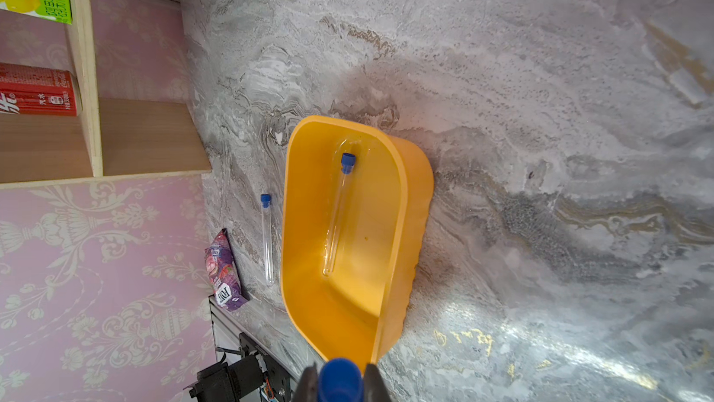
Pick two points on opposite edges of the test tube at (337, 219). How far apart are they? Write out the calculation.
Actual size ≈ 16.1 cm
Opposite edges: (327, 275), (349, 153)
Size in pixels = √((349 − 327)² + (275 − 153)²) = 124 px
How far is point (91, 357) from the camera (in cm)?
68.5
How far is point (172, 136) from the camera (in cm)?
66.7
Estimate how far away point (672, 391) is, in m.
0.178
